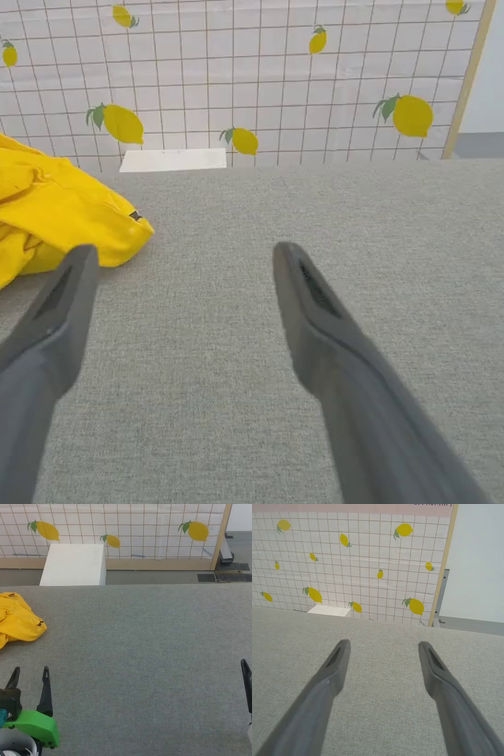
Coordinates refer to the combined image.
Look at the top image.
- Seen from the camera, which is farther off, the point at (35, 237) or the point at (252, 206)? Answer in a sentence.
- It's the point at (252, 206).
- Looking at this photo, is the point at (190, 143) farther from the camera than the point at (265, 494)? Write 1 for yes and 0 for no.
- 1
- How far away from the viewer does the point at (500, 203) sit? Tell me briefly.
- 401 mm or so.
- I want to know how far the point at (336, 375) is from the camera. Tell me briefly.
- Depth: 79 mm.
